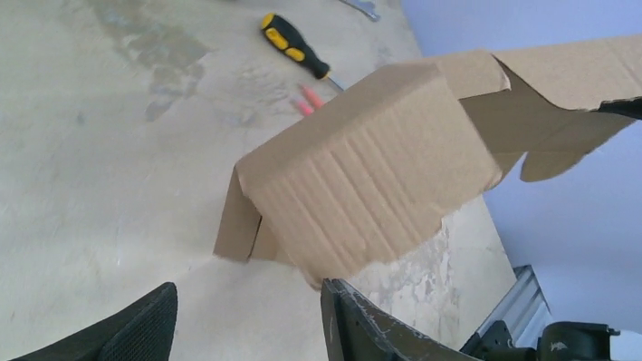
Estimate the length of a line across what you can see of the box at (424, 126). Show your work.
Physical size ~ 6.1 cm
Edges: (393, 64), (464, 202)
Apparent size = sqrt((464 - 393)**2 + (202 - 64)**2) = 155 px
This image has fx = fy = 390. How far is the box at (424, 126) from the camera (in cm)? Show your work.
Distance from the camera = focal length * physical size / apparent size = 390 * 6.1 / 155 = 15.3 cm
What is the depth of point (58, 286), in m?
0.254
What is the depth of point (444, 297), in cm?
53.2
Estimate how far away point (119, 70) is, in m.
0.324
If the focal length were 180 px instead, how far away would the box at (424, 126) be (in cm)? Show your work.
Distance from the camera = focal length * physical size / apparent size = 180 * 6.1 / 155 = 7.1 cm
